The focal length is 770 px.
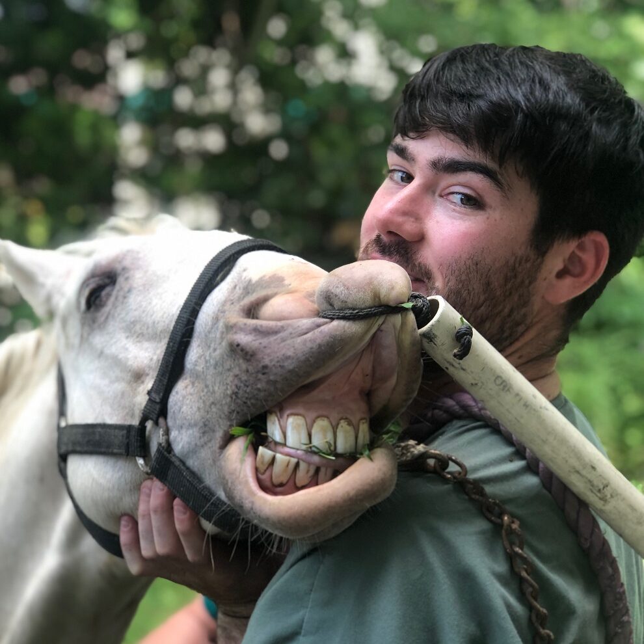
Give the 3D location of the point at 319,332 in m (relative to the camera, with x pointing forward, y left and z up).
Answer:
(1.12, 0.00, -0.01)

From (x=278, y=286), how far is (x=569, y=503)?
0.59 meters

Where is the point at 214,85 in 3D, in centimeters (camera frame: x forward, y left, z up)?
(591, 83, 183)

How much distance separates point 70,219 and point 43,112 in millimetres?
738

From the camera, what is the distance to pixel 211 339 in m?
1.39

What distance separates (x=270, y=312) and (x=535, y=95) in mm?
623

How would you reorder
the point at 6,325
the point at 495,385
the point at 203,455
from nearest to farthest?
the point at 495,385
the point at 203,455
the point at 6,325

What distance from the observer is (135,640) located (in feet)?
14.8

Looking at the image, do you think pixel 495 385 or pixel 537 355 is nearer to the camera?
pixel 495 385

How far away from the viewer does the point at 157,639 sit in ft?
6.80

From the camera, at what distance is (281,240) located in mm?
5609

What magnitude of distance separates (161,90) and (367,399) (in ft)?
16.5

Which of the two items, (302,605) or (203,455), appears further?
(203,455)

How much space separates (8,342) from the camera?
2.24 metres

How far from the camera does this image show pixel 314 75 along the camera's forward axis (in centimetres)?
559

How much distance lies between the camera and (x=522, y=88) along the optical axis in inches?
54.4

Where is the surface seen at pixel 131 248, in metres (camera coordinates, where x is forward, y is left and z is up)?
(1.81, 0.45, 0.17)

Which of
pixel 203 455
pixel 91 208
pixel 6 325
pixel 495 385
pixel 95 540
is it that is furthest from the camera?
pixel 91 208

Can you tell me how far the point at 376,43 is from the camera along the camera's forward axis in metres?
5.06

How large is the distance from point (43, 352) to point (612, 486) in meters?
1.63

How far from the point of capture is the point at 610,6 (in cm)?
529

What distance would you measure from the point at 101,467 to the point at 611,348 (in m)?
3.32
